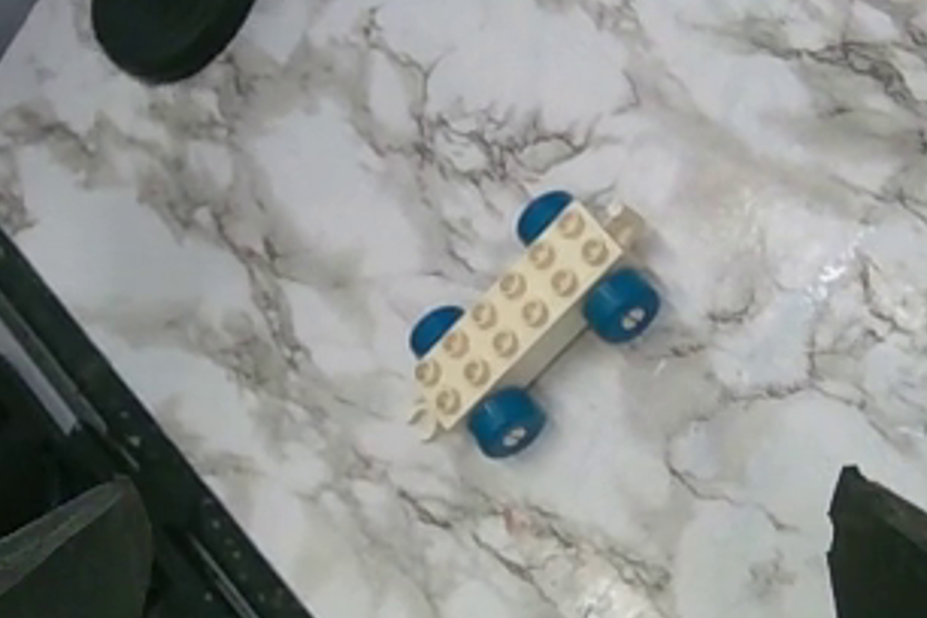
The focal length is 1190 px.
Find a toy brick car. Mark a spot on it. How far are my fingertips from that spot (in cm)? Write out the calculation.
Where the fingertips would meet: pixel (486, 506), depth ≈ 14.9 cm
Toy brick car: pixel (571, 283), depth ≈ 43.5 cm
Forward = object depth - fingertip depth = 43.5 - 14.9 = 28.6 cm
Right of the fingertips ≈ 1.9 cm
Down from the fingertips ≈ -4.4 cm
Straight-line distance = √(forward² + right² + down²) = √(28.6² + 1.9² + (-4.4)²) = 29.0 cm
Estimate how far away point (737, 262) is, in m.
0.437
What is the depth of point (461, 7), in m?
0.534
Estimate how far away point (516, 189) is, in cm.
49.6
